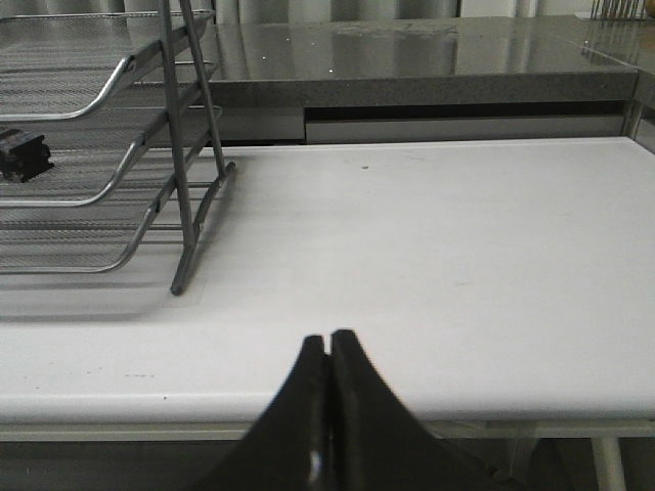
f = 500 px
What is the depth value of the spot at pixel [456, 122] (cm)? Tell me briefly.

That's 72 cm.

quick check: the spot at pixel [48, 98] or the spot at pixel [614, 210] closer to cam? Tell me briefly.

The spot at pixel [48, 98] is nearer.

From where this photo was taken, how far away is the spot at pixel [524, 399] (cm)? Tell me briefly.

Around 33 cm.

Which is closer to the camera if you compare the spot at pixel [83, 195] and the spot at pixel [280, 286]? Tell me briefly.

The spot at pixel [83, 195] is nearer.

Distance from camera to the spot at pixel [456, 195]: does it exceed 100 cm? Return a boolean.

false

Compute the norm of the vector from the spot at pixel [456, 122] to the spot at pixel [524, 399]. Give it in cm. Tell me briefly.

Roughly 48 cm.

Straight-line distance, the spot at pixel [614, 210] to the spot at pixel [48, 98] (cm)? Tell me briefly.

Estimated: 55 cm.

